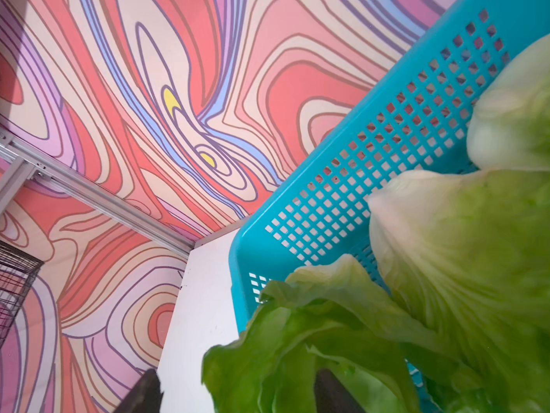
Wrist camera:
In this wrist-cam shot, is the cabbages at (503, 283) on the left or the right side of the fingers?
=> Right.
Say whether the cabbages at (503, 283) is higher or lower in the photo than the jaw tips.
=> Higher.
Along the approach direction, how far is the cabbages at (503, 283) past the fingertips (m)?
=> 0.035 meters.
